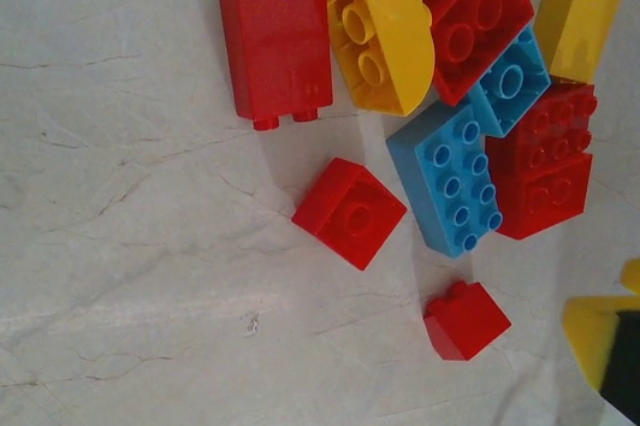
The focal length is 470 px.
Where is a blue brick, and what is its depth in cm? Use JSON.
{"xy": [440, 161], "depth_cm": 19.3}
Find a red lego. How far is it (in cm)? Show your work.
Pixel: (350, 212)
Edge pixels: (314, 184), (386, 236)
Size in pixels = sqrt((386 - 314)^2 + (236 - 184)^2) = 89 px
Actual size: about 3.6 cm
Distance = focal length * actual size / size in pixels = 470 * 3.6 / 89 = 19.0 cm
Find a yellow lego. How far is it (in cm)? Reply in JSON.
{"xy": [381, 41], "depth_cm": 15.0}
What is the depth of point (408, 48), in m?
0.15
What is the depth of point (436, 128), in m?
0.19
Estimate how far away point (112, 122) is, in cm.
15.3
